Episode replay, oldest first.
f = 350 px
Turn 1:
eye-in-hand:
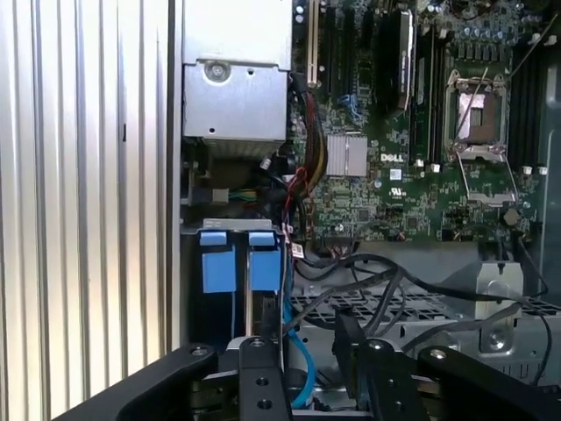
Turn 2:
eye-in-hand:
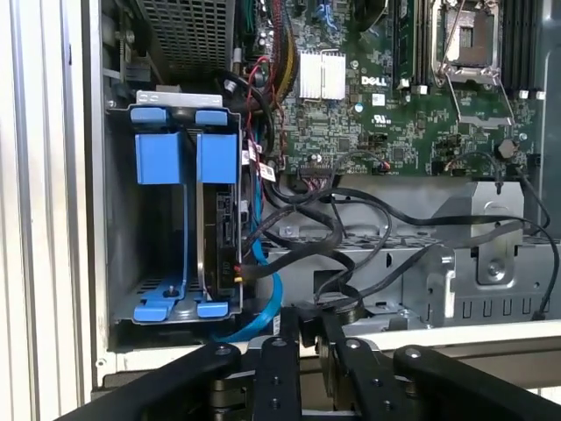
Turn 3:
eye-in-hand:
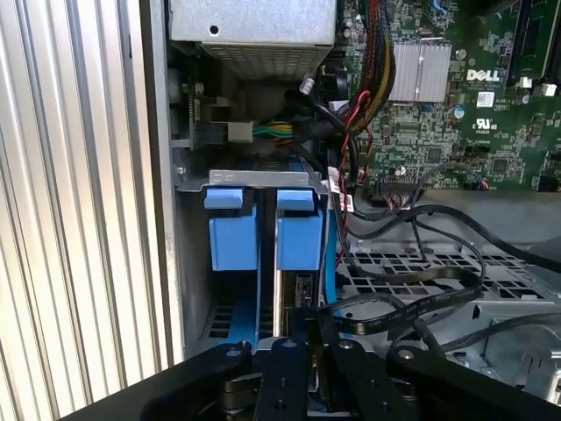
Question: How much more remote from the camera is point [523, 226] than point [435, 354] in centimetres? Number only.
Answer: 22.6

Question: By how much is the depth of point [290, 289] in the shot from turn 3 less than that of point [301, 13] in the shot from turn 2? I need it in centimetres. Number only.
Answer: 15.0

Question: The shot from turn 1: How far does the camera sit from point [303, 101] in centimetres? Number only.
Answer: 29.5

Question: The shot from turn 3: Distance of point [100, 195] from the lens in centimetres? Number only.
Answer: 31.4

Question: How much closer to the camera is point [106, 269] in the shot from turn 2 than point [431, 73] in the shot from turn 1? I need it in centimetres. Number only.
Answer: 19.9

